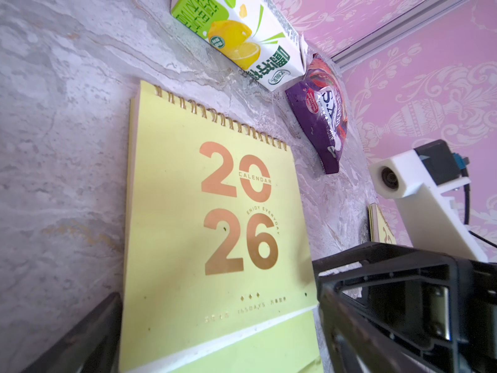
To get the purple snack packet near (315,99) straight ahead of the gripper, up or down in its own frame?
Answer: Go up.
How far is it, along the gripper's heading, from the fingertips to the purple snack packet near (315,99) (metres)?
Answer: The purple snack packet near (315,99): 0.219m.
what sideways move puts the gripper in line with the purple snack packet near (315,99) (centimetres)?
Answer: Something like 11.7cm right.
